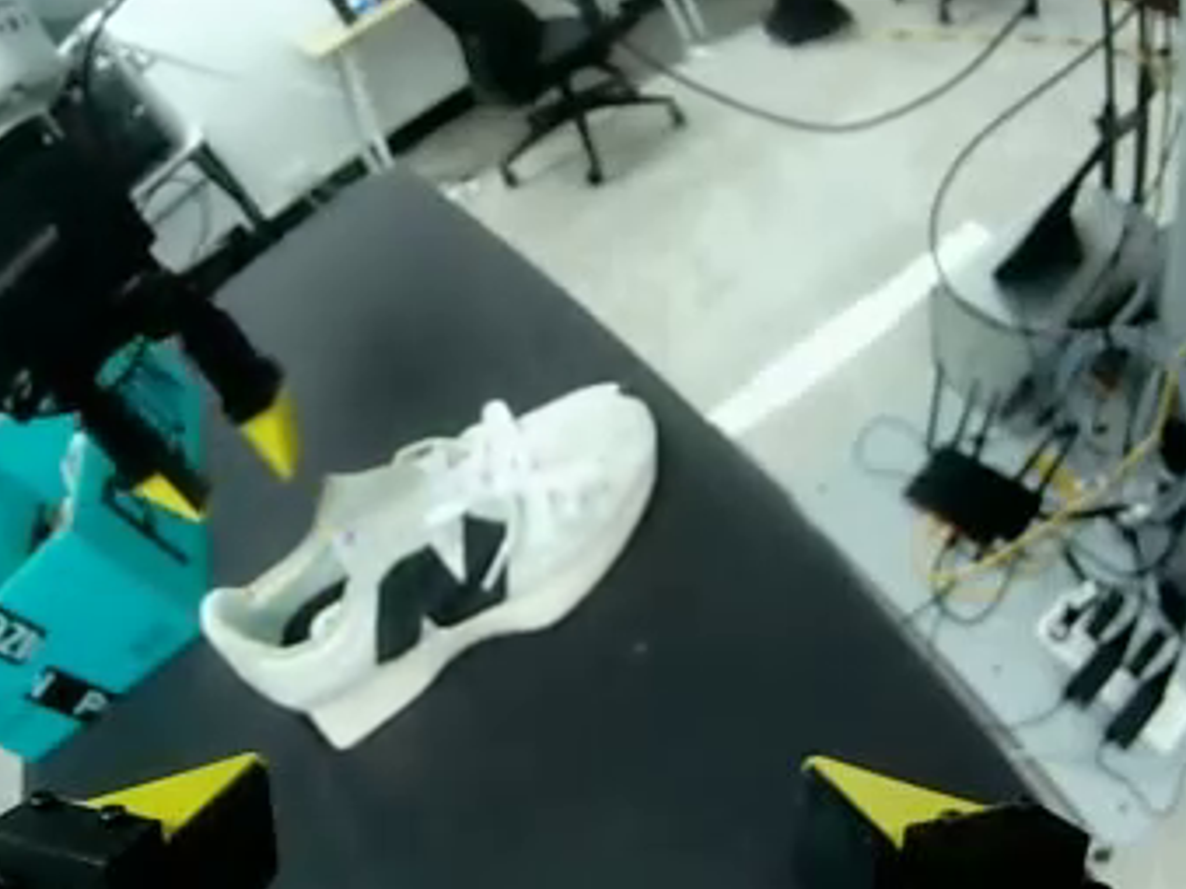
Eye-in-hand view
**Question:** Tell me how wide the shoe located at (453, 547) is. Measure in mm. Roughly is fine.
**Answer:** 115

**Question:** Quick question, how long is the shoe located at (453, 547) (mm)? Roughly is fine.
**Answer:** 276

**Question:** Distance of the shoe located at (453, 547) from the lens (mm)? Roughly is fine.
**Answer:** 391

